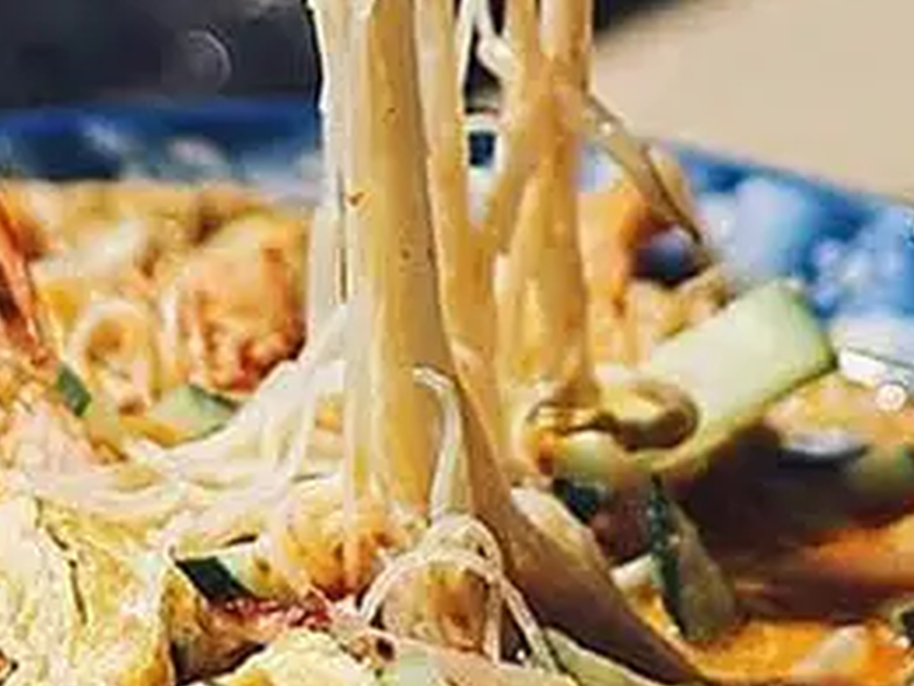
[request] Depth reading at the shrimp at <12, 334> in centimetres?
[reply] about 59.3 centimetres
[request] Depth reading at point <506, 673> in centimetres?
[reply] about 54.0 centimetres
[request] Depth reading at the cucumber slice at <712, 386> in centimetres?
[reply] about 60.0 centimetres
